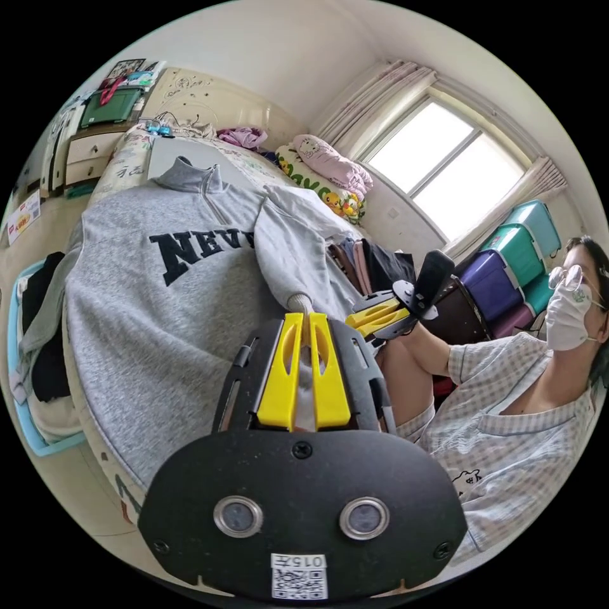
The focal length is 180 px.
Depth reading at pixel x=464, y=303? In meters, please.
1.09 metres.
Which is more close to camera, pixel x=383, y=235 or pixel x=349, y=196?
Pixel x=349, y=196.
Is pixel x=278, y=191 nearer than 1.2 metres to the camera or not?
Yes.
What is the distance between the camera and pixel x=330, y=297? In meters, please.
0.52 metres.
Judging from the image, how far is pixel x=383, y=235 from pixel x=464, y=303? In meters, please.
1.39 metres.
